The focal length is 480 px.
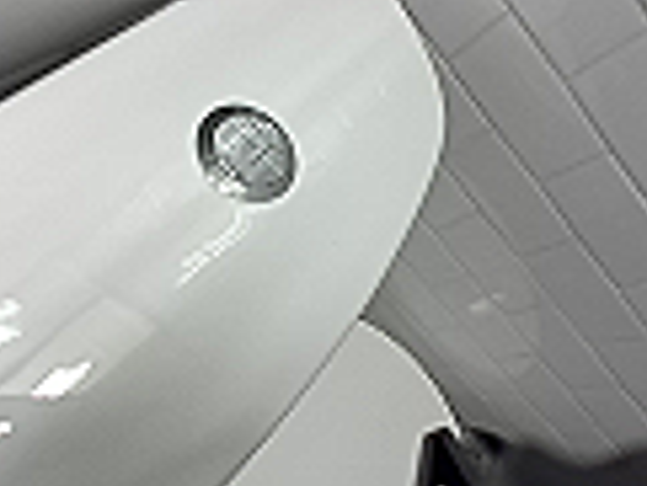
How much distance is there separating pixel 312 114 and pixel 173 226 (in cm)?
12.3

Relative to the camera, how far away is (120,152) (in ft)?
0.790

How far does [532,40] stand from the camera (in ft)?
1.342

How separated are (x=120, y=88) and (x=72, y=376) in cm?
14.2

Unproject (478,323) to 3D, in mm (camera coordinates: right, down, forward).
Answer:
(225, 116, 675)

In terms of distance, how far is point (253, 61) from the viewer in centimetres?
30.1

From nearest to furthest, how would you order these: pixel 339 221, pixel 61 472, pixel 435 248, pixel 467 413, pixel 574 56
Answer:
pixel 61 472 < pixel 339 221 < pixel 574 56 < pixel 435 248 < pixel 467 413

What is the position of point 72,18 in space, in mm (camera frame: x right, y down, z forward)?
(-131, -118, 266)

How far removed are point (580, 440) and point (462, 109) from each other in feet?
1.858

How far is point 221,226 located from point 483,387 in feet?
2.130

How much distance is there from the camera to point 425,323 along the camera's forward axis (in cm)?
74.7

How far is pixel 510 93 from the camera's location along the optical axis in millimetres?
447

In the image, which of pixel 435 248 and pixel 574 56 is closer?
pixel 574 56

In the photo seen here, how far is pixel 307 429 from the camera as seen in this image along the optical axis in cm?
63.6

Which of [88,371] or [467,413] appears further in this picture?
[467,413]

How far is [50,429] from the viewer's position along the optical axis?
19.3 centimetres

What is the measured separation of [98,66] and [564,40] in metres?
0.356

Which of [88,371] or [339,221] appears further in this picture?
[339,221]

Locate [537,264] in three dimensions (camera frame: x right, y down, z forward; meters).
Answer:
(0.255, 0.025, 0.551)

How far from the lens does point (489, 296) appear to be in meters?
0.630

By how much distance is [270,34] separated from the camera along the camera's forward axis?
31.5 cm

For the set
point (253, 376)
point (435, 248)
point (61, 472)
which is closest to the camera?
point (61, 472)

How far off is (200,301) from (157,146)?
0.082 meters
